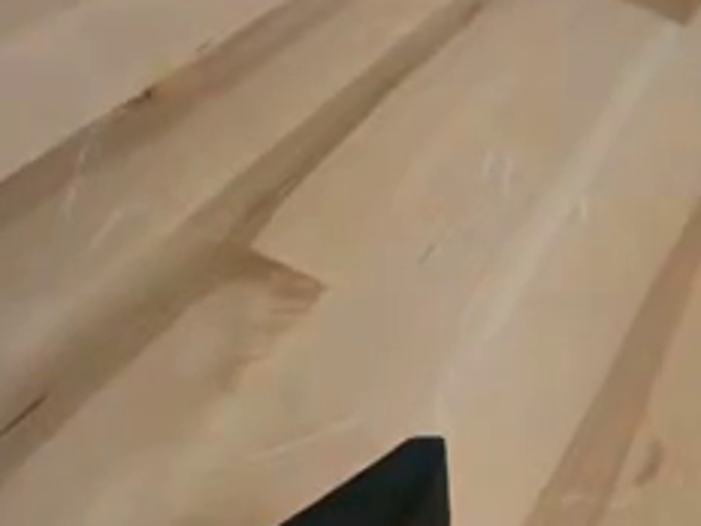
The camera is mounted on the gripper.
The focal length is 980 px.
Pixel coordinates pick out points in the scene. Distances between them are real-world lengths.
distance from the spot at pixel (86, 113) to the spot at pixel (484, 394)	16 cm
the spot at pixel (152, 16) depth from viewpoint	38 cm
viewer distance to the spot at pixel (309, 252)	30 cm
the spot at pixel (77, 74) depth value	35 cm
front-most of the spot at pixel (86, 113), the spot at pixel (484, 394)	the spot at pixel (484, 394)
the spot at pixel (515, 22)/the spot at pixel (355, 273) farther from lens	the spot at pixel (515, 22)
